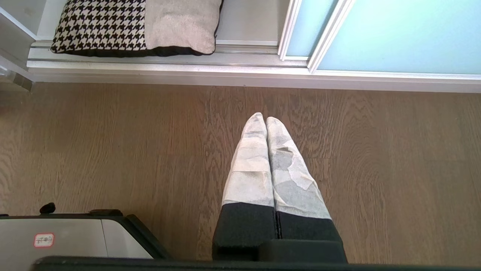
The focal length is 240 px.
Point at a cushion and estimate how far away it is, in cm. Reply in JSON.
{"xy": [135, 26], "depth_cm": 62.3}
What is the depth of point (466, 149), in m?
0.769
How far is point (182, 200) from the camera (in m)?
0.705
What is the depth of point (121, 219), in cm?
45.0
